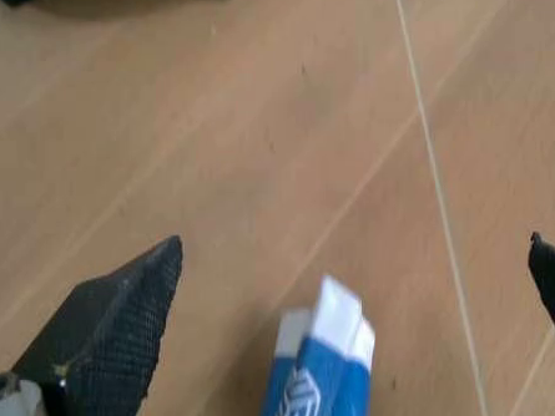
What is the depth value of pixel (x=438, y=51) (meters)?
0.341 m.
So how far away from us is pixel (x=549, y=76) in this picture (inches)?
12.3 in.
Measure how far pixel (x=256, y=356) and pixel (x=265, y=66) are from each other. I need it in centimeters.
19.7 cm.
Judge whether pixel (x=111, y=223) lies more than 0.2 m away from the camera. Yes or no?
Yes.
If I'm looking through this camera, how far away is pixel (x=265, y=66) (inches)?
14.3 in.
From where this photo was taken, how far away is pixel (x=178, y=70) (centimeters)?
37.5 cm.
